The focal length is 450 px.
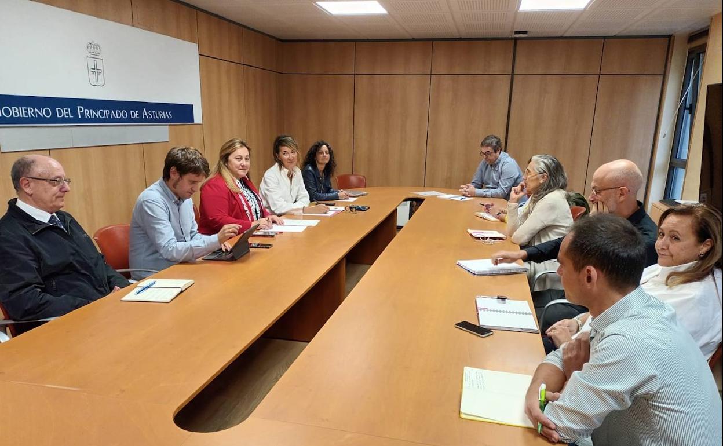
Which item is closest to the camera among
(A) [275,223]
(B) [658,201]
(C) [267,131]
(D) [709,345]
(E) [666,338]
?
(E) [666,338]

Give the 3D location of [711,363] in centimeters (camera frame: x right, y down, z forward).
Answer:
(117, 47, 151)

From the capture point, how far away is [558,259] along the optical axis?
1.35 metres

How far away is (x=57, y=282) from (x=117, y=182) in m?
2.07

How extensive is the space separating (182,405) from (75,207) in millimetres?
2977

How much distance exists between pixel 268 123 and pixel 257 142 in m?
0.43

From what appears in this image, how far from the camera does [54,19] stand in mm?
3279

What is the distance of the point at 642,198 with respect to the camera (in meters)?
6.21

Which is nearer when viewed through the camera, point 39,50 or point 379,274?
point 379,274

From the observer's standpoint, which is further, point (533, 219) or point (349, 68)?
point (349, 68)

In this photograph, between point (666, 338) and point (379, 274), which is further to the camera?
point (379, 274)

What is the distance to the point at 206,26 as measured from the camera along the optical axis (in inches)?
195

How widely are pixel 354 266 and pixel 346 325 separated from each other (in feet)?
10.6

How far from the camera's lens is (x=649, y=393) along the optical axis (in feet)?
3.63

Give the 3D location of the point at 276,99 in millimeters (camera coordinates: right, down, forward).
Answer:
(-1277, -1862, 6820)

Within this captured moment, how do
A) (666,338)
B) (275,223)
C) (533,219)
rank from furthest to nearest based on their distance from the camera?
(275,223)
(533,219)
(666,338)

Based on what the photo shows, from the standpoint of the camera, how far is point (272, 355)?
9.99 feet

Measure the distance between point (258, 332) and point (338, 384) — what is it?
44 cm

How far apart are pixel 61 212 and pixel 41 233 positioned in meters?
0.26

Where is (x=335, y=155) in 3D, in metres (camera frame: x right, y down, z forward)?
(-0.41, -1.06, 7.10)

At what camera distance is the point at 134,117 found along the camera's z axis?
4035 mm

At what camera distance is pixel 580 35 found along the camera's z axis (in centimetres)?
577

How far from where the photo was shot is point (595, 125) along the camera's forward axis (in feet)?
20.0
